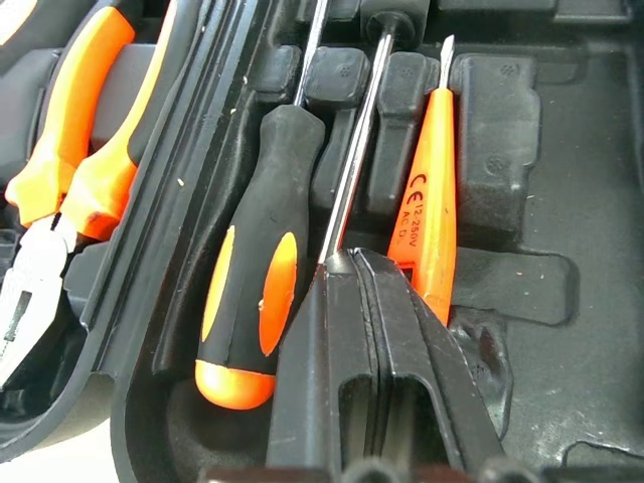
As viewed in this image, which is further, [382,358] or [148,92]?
[148,92]

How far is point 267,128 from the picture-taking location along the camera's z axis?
0.119 metres

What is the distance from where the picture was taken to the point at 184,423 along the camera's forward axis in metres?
0.105

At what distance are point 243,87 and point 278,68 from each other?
13 mm

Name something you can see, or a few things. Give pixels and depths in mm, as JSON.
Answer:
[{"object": "screwdriver", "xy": [352, 171], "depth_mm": 114}]

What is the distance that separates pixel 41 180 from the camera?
0.416 ft

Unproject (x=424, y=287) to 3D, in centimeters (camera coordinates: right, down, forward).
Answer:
(2.5, 1.1, 9.6)

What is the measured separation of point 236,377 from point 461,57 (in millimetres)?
106

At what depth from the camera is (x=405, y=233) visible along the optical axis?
0.346 ft

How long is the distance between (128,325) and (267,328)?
37 mm

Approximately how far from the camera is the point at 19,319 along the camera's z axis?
0.117 meters

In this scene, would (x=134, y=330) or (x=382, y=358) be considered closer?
(x=382, y=358)

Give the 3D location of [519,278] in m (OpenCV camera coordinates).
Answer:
(0.054, 0.009, 0.108)

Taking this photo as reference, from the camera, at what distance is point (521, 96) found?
0.104m

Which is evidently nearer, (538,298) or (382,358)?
(382,358)

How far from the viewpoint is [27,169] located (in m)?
0.128

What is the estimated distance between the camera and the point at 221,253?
0.354 ft

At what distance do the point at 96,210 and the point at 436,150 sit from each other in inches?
3.98
